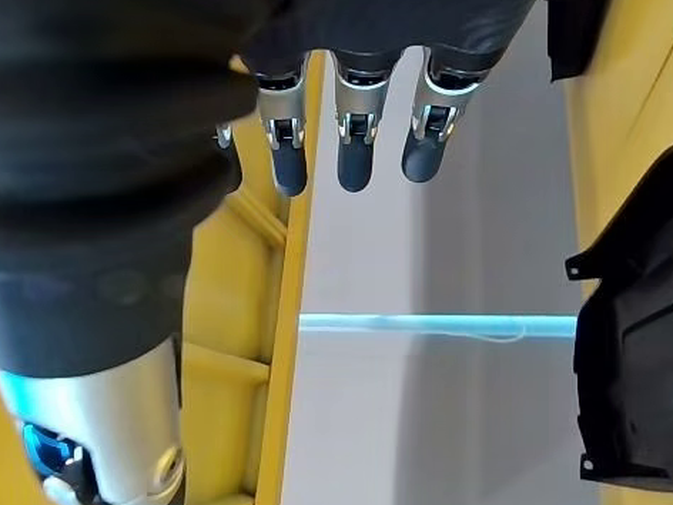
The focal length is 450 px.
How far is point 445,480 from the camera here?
0.752 meters

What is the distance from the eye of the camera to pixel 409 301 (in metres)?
0.888

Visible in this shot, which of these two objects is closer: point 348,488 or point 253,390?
point 253,390

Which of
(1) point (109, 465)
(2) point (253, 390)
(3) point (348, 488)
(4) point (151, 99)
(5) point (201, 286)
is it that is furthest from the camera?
(3) point (348, 488)

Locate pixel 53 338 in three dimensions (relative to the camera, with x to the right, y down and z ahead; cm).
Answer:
(-4.0, 1.2, 6.2)

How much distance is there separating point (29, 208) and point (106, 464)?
4.9 centimetres

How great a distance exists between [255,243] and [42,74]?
1.709 feet

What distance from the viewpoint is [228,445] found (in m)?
0.469

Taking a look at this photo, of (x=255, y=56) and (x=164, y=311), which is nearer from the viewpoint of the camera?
(x=164, y=311)

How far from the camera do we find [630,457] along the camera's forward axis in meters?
0.295

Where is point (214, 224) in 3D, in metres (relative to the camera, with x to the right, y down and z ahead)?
(-0.129, -0.029, 0.475)

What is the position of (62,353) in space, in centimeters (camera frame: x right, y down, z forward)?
(-3.9, 1.4, 6.4)

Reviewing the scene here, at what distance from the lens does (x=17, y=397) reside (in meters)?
0.068

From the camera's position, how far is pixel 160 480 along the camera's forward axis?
85 mm

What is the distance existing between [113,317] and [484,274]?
0.853 meters

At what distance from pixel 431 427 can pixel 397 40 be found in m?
0.797

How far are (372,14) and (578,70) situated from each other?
1.555 feet

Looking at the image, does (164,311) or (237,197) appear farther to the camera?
(237,197)

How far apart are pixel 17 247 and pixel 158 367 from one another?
30mm

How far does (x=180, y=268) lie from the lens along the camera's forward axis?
0.223 feet

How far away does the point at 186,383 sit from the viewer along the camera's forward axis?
424 millimetres

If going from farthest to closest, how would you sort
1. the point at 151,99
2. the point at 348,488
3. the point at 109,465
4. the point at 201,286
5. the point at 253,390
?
the point at 348,488 > the point at 253,390 > the point at 201,286 > the point at 109,465 > the point at 151,99

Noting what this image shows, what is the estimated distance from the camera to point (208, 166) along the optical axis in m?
0.065
